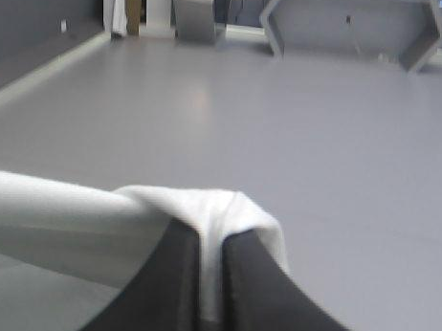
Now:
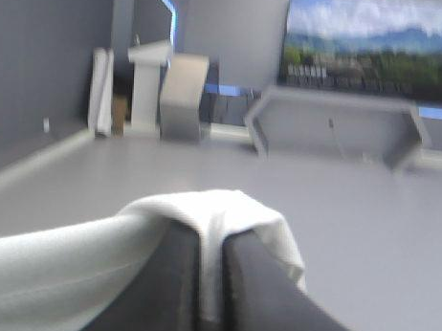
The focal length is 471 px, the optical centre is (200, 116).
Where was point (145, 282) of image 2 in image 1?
on the gripper
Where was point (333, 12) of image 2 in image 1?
out of view
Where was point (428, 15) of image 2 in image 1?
out of view
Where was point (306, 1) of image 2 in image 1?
out of view
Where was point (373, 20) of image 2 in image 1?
out of view
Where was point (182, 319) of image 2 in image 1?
on the gripper
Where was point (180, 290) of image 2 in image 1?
on the gripper
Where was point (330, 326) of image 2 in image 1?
on the gripper
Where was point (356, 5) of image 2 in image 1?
out of view
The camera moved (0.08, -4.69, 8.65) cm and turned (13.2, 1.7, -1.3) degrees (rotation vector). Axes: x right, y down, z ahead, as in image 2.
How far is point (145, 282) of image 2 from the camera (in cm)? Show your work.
Same point in image 1: it moves with the camera, so can't triangulate
Estimated depth ≈ 8.3 cm
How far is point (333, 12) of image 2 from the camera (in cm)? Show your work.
Same point in image 1: out of view, so can't triangulate
Estimated depth ≈ 145.1 cm
